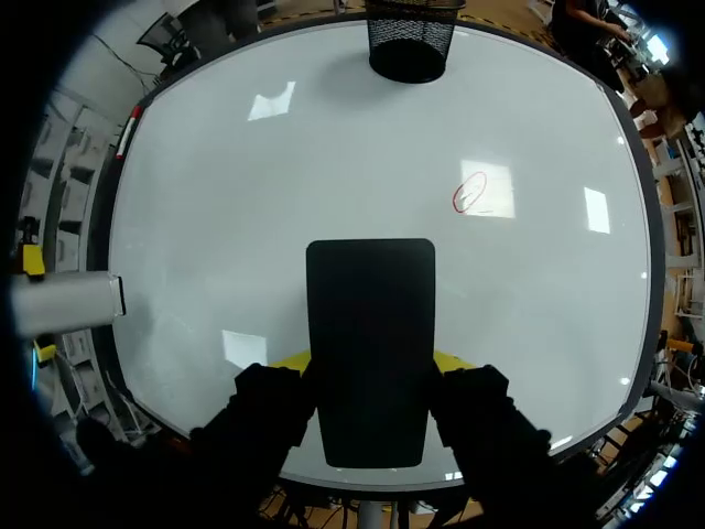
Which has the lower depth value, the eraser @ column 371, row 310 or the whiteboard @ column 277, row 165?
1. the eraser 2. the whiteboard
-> 1
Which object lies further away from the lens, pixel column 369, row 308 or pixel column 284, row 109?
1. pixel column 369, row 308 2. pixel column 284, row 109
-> 2
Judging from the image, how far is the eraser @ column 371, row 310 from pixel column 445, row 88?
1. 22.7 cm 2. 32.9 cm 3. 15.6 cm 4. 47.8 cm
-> 1
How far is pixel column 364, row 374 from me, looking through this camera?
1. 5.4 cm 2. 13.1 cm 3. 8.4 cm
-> 3
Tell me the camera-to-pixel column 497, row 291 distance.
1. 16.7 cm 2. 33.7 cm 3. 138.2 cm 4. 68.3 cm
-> 1
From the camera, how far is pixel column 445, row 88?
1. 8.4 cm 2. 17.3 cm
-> 2
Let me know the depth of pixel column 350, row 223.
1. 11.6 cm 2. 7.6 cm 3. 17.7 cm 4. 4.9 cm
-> 3
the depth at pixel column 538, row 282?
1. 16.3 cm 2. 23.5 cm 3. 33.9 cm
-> 1
